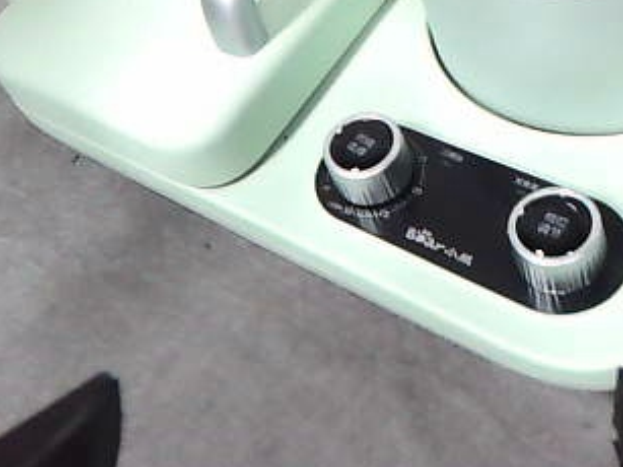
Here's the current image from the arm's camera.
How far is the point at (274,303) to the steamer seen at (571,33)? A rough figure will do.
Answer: 19 centimeters
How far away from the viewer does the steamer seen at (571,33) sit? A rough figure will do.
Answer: 30 centimeters
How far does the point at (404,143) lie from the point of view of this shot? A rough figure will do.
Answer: 36 centimeters
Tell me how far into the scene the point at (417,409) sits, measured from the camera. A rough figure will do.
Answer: 38 centimeters
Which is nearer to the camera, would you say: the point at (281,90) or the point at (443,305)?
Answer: the point at (443,305)
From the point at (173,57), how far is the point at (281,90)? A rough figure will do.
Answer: 5 centimeters
